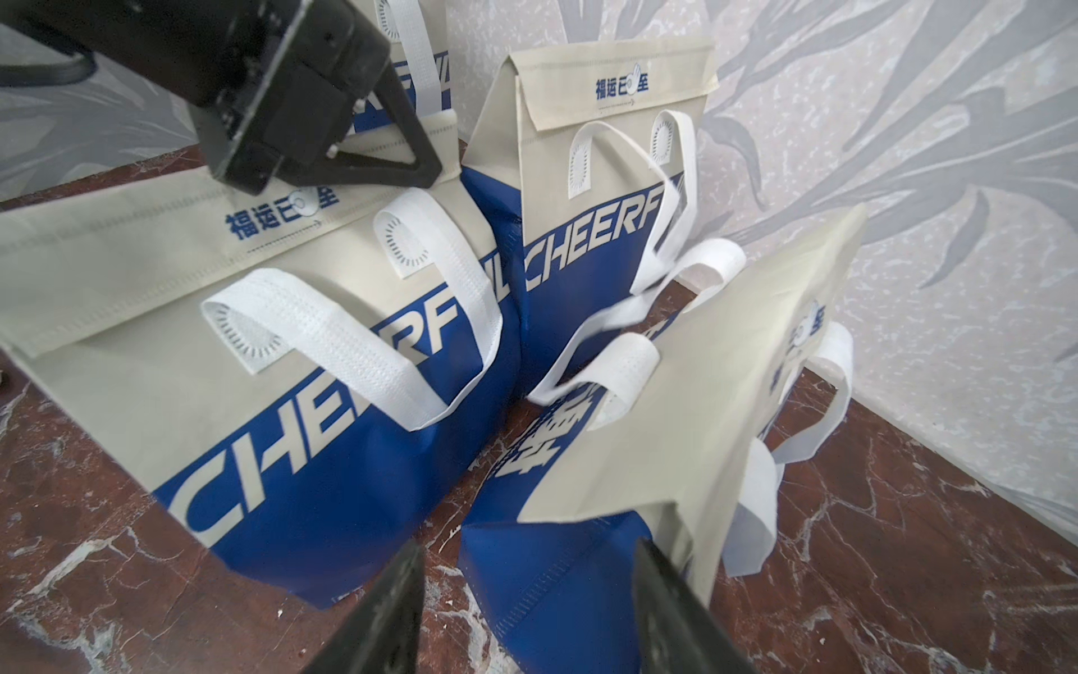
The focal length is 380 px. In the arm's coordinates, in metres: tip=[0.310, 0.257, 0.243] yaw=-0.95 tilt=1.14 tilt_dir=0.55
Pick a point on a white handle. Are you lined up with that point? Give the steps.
White handle: at (267, 314)
Spot straight below the gripper: (476, 625)
Error right in the image ≈ -0.099 m
Error up in the image ≈ 0.077 m
Image right, in the arm's axes = (cos(yaw), sin(yaw)) = (cos(-0.95), sin(-0.95)) = (0.582, -0.813)
Image up, in the arm's axes = (-sin(yaw), cos(yaw)) = (0.813, 0.582)
Move = error right × image right + error up × image up = -0.099 × (0.582, -0.813) + 0.077 × (0.813, 0.582) = (0.005, 0.125) m
Target = tip + move = (0.310, 0.257) + (0.005, 0.125) = (0.315, 0.382) m
Length of the move = √(0.005² + 0.125²) = 0.125 m
Lined up (within 0.02 m)? 0.125 ≥ 0.02, so no
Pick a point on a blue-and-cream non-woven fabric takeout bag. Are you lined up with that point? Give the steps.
Blue-and-cream non-woven fabric takeout bag: at (581, 148)
Spot straight below the gripper: (476, 625)
Error right in the image ≈ 0.031 m
Error up in the image ≈ 0.203 m
Image right, in the arm's axes = (cos(yaw), sin(yaw)) = (cos(-0.95), sin(-0.95)) = (0.582, -0.813)
Image up, in the arm's axes = (-sin(yaw), cos(yaw)) = (0.813, 0.582)
Move = error right × image right + error up × image up = 0.031 × (0.582, -0.813) + 0.203 × (0.813, 0.582) = (0.183, 0.093) m
Target = tip + move = (0.310, 0.257) + (0.183, 0.093) = (0.493, 0.350) m
Length of the move = √(0.183² + 0.093²) = 0.205 m
Lined up (within 0.02 m)? 0.205 ≥ 0.02, so no
